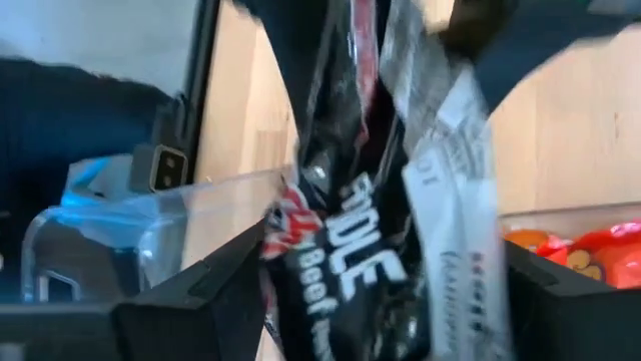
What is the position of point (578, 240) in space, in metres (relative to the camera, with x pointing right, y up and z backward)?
(0.174, -0.039, -0.216)

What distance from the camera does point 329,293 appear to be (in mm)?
73

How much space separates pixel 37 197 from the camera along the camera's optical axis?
0.381 meters

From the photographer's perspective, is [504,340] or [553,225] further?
[553,225]

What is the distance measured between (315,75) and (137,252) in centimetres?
32.6

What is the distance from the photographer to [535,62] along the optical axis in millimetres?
85

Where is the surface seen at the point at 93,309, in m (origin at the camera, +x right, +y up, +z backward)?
(-0.025, -0.014, -0.036)

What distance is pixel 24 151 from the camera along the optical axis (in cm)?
38.2

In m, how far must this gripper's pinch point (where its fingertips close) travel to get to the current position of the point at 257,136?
0.243

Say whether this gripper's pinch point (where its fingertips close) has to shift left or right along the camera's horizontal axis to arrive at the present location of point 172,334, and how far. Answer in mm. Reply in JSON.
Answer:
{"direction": "left", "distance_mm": 32}

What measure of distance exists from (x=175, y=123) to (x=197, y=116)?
0.077 ft

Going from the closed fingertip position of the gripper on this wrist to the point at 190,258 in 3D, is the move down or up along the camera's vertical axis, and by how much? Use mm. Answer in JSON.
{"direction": "down", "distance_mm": 56}

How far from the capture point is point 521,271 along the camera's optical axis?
67 millimetres

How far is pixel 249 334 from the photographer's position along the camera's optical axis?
3.12 inches

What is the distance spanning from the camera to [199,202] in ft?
1.077

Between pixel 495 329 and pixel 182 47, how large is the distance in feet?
1.303

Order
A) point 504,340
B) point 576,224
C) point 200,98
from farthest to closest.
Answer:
point 200,98 > point 576,224 > point 504,340

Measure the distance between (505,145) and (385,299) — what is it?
282 mm

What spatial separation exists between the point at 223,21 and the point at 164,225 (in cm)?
23.2

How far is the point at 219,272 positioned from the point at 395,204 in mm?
41

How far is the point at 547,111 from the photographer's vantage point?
297 millimetres

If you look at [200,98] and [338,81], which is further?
[200,98]

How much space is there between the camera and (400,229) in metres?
0.073

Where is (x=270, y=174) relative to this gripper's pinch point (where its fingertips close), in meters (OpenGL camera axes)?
(-0.058, 0.026, -0.214)

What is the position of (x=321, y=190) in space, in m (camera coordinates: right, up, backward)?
(0.000, -0.002, -0.078)

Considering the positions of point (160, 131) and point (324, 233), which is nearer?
point (324, 233)

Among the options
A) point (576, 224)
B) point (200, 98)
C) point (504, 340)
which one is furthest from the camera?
point (200, 98)
